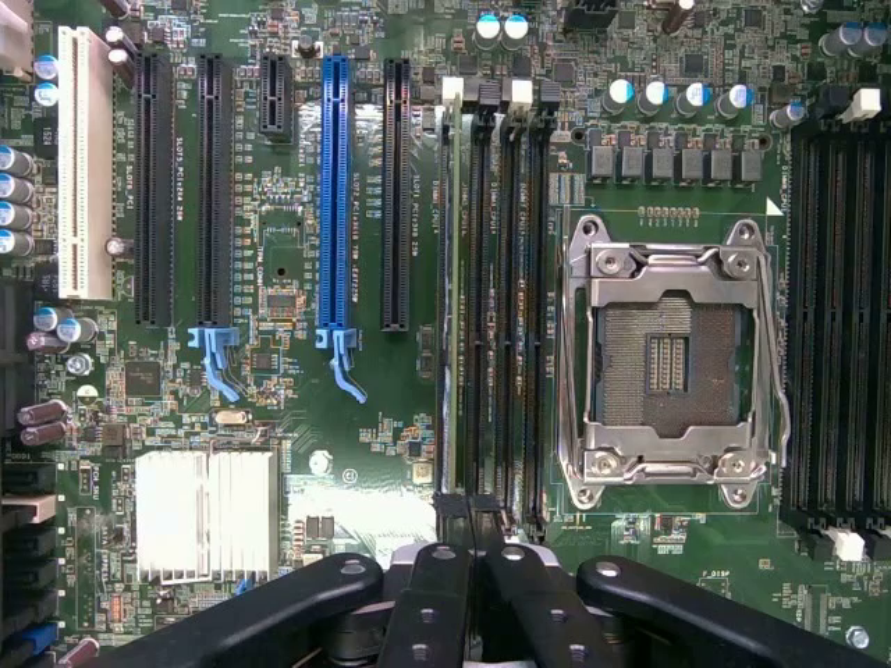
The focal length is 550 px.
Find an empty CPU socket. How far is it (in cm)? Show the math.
Location: (671, 363)
Endpoints: (673, 244), (673, 482)
Apparent span = 482 - 244 = 238 px
Real span ≈ 8.3 cm
Distance from the camera = focal length · real span / apparent span = 550 · 8.3 / 238 = 19.2 cm
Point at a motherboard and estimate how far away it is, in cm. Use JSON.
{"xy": [362, 416], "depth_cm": 19.1}
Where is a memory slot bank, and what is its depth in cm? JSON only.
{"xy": [494, 299], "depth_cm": 19.0}
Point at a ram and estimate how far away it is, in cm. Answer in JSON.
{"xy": [451, 292], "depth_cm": 18.6}
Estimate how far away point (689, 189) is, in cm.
19.3
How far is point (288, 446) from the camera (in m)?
0.190
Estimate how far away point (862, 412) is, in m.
0.194
